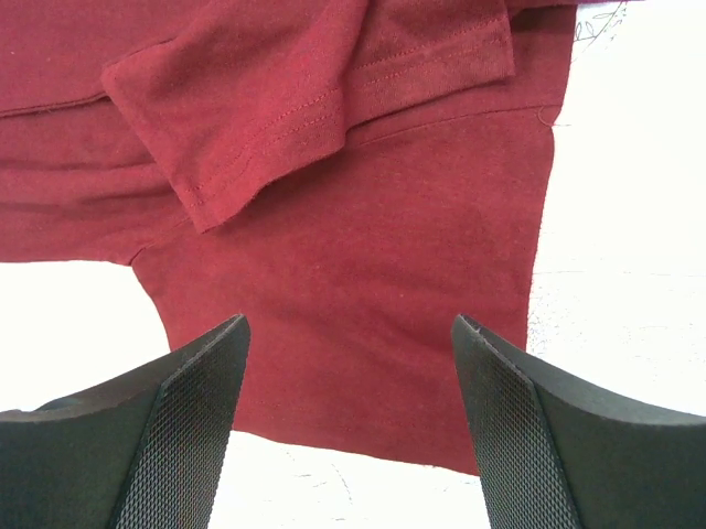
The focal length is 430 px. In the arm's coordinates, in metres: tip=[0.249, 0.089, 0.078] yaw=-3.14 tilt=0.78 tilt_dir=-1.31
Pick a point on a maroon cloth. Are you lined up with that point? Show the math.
Maroon cloth: at (322, 170)
Spot straight below the gripper: (384, 292)
Error right in the image ≈ -0.031 m
Error up in the image ≈ 0.059 m
Image right, in the arm's axes = (cos(yaw), sin(yaw)) = (cos(-3.14), sin(-3.14)) = (-1.000, -0.002)
Image up, in the arm's axes = (-sin(yaw), cos(yaw)) = (0.002, -1.000)
Move = error right * image right + error up * image up = -0.031 * (-1.000, -0.002) + 0.059 * (0.002, -1.000) = (0.031, -0.059) m
Target = tip + move = (0.249, 0.089) + (0.031, -0.059) = (0.280, 0.030) m
Length of the move = sqrt(0.031^2 + (-0.059)^2) = 0.067 m
Lined up (within 0.02 m)? 0.067 >= 0.02, so no
